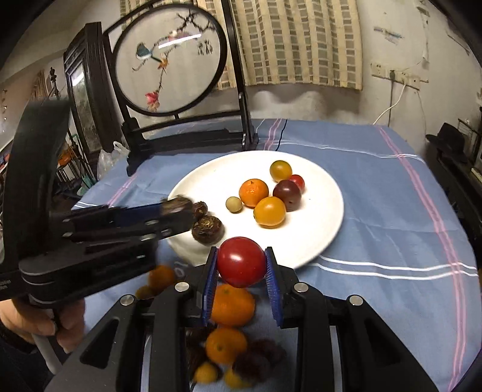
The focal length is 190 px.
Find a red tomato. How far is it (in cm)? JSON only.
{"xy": [241, 261], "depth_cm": 10.3}
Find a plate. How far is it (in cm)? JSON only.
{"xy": [319, 229], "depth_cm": 21.6}
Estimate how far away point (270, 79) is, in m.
0.78
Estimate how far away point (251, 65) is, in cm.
78.1
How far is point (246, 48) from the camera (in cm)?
71.3
